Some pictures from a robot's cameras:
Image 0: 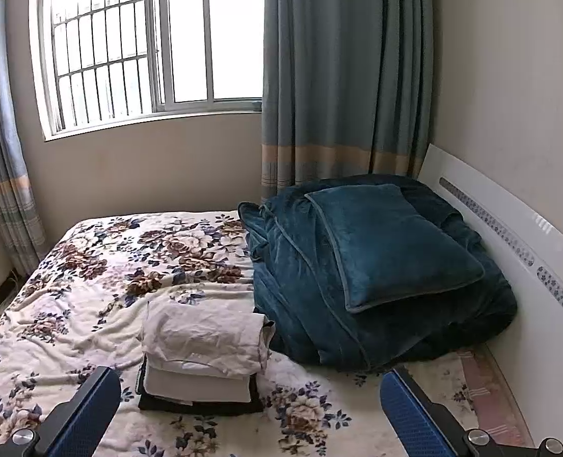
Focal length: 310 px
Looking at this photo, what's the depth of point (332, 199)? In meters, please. 1.27 m
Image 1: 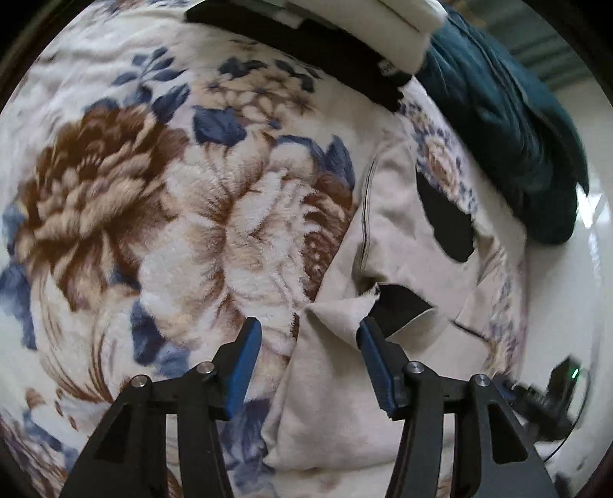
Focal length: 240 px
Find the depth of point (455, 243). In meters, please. 0.29 m
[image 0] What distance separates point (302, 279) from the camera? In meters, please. 1.02 m
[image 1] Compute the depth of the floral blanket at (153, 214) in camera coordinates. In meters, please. 0.13 m
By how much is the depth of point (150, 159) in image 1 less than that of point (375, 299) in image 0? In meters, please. 0.66 m
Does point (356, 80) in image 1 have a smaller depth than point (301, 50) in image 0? Yes
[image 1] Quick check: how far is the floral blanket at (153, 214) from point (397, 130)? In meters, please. 0.30 m
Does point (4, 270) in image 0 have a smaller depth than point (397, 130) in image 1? No
